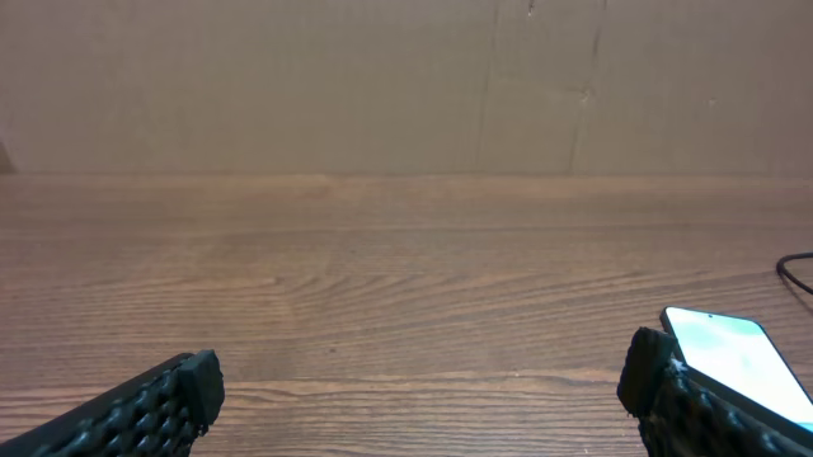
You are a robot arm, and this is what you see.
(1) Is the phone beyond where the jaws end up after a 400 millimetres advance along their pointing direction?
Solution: no
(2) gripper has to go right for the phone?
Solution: yes
